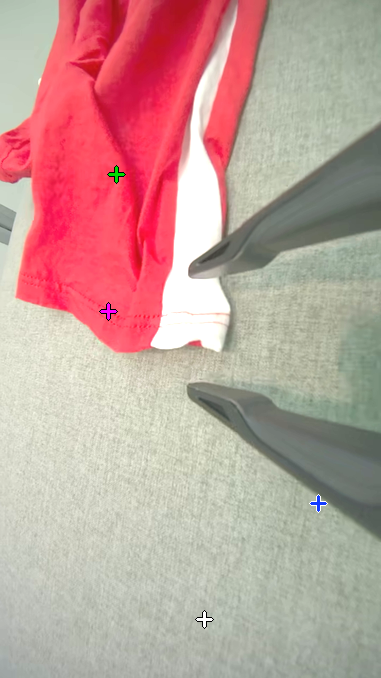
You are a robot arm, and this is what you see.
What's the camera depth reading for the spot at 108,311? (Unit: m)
0.139
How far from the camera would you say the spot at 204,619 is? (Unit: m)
0.105
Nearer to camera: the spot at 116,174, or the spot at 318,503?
spot at 318,503
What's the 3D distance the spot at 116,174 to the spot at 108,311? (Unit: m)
0.075
